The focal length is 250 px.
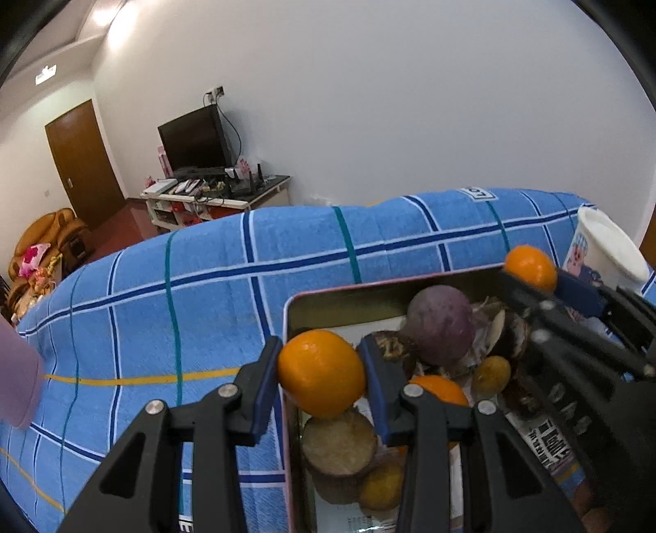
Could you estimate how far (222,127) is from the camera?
131.9 cm

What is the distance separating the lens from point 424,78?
70.1 cm

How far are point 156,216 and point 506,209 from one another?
2.555m

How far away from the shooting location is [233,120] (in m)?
1.276

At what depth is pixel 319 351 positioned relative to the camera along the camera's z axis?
9.7 centimetres

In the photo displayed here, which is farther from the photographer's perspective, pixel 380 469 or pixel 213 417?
pixel 380 469

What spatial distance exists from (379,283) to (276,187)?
4.257ft

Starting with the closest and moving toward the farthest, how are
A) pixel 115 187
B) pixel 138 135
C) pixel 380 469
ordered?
pixel 380 469, pixel 138 135, pixel 115 187

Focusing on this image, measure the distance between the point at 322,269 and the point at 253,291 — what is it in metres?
0.056

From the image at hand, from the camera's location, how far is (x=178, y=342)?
7.06 inches

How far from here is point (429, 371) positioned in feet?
0.502

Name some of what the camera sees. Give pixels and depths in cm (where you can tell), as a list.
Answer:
- metal tin (295, 324)
- blue checked cloth (164, 294): 18.5 cm
- purple fruit (441, 324): 13.0 cm

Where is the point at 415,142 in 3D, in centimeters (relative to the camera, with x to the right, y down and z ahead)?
(41.2, -60.7, 92.1)

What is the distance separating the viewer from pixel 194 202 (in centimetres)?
135.3

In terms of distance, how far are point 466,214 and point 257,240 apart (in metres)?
0.187

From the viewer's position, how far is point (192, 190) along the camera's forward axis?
1455mm

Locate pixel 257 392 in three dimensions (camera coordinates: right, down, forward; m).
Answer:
(-0.022, 0.038, 0.077)

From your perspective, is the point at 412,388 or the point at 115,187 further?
the point at 115,187
